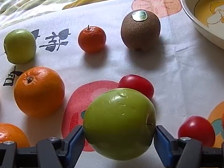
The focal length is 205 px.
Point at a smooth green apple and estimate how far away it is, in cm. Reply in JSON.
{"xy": [120, 123], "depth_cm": 11.8}
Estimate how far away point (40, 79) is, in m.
0.202
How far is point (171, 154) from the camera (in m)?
0.094
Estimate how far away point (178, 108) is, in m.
0.195
